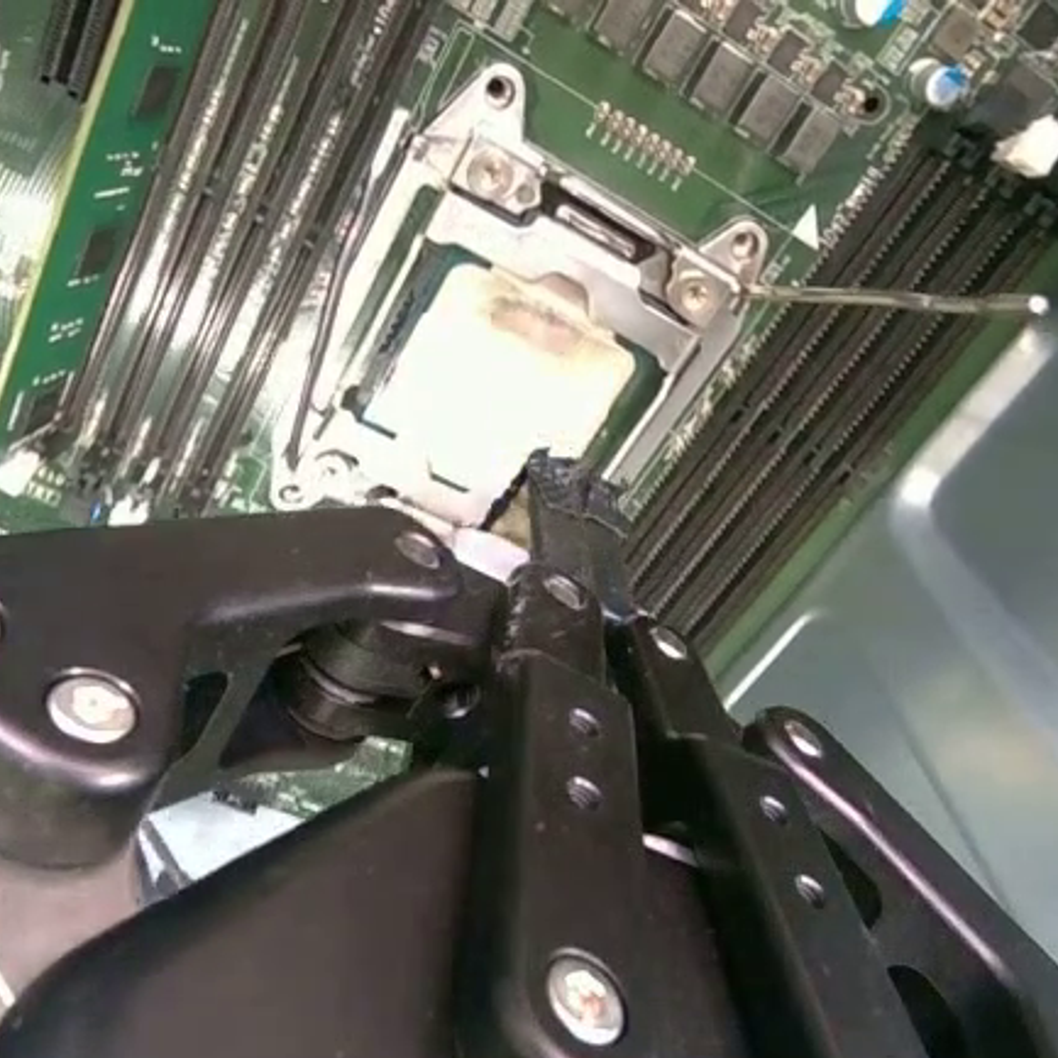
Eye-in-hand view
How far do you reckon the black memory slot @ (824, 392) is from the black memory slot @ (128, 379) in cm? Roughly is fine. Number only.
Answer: 15
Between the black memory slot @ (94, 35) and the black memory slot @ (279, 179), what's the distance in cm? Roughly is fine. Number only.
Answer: 4
